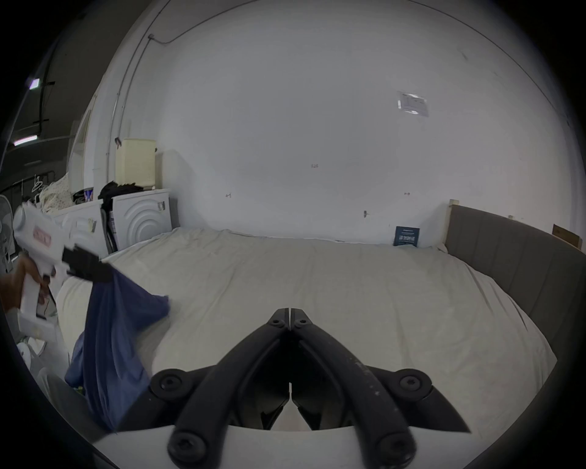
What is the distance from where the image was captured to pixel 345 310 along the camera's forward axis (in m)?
0.436

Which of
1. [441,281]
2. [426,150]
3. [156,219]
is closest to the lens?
[441,281]

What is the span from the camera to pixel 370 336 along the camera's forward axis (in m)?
0.337

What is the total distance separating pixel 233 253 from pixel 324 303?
0.519m

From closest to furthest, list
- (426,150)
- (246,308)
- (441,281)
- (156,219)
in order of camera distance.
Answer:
(246,308), (441,281), (426,150), (156,219)

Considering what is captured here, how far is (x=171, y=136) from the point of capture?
4.127ft

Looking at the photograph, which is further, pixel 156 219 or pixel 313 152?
pixel 156 219

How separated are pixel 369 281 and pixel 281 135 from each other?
102.2cm

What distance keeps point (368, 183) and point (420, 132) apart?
0.537m

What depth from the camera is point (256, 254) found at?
0.809m

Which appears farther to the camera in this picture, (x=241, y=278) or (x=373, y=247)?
(x=373, y=247)

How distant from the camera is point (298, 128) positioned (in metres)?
1.000

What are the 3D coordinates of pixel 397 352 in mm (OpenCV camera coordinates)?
(228, 258, 278)

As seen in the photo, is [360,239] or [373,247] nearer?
[373,247]

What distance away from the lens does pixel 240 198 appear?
1.230 meters

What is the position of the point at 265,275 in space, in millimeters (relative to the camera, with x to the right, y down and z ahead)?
(-102, 149, 617)

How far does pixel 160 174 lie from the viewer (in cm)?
140.2

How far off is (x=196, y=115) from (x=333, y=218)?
1.465 metres

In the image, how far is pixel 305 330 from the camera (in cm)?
8.0

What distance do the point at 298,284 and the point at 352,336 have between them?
0.259 m

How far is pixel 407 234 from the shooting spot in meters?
0.996

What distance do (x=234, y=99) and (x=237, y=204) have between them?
2.792 ft

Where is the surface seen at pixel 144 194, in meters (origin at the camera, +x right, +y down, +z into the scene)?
(-1.155, -0.316, 1.001)
